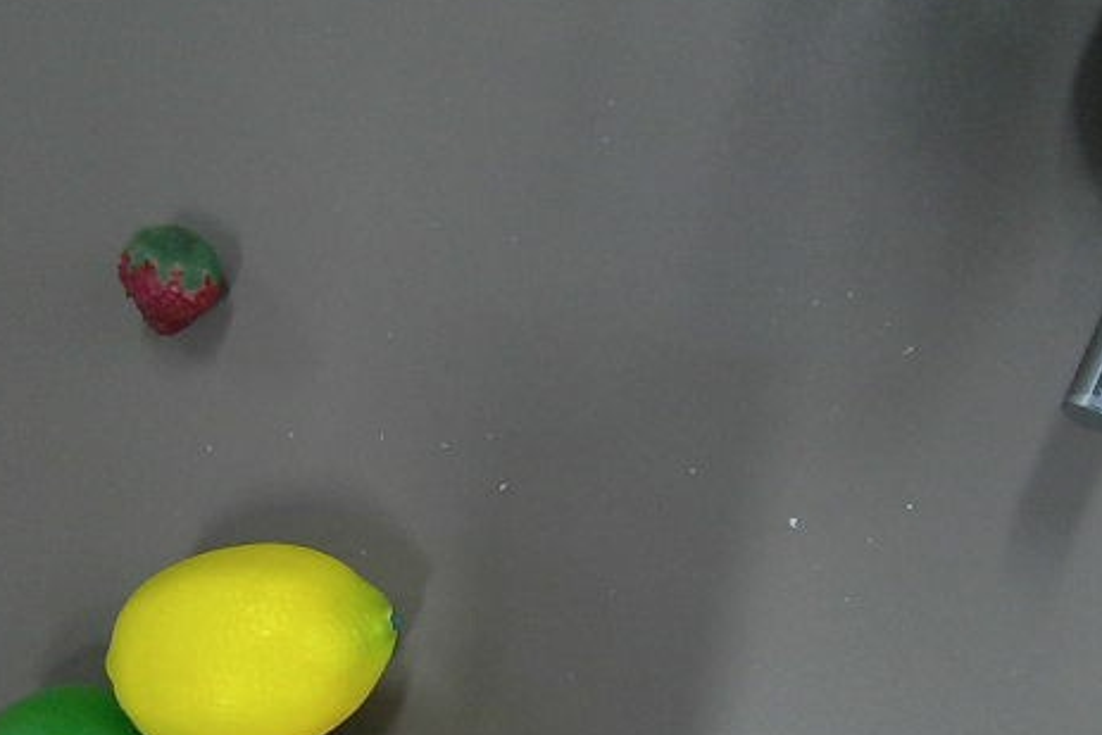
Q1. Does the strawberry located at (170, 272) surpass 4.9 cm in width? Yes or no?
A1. no

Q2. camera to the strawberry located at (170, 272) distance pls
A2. It's about 36 cm away.

